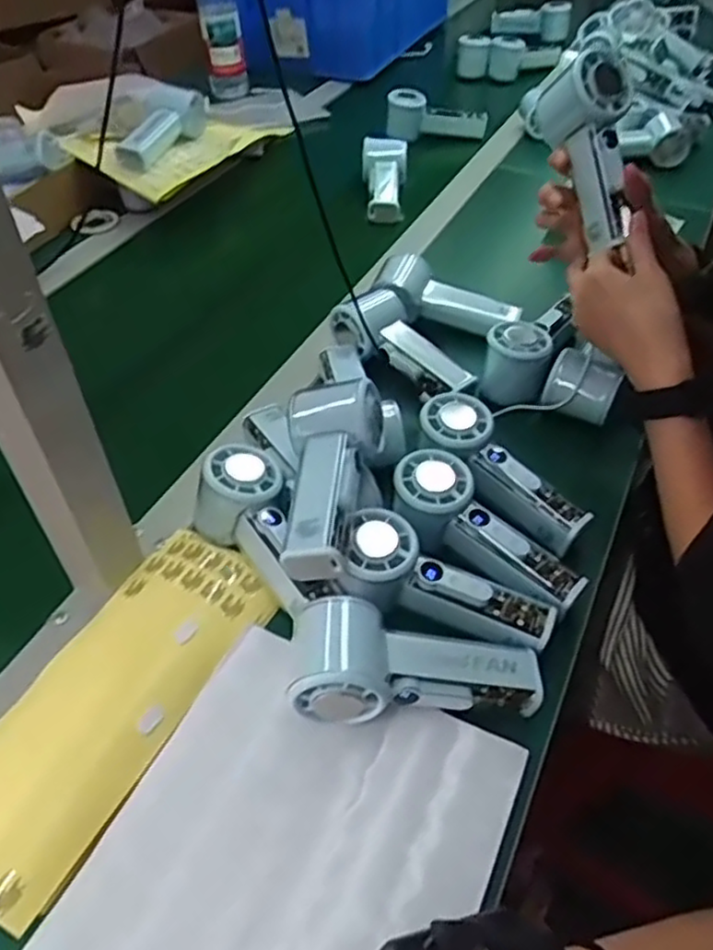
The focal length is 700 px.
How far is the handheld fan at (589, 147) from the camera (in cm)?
57.5
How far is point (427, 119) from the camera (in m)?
1.000
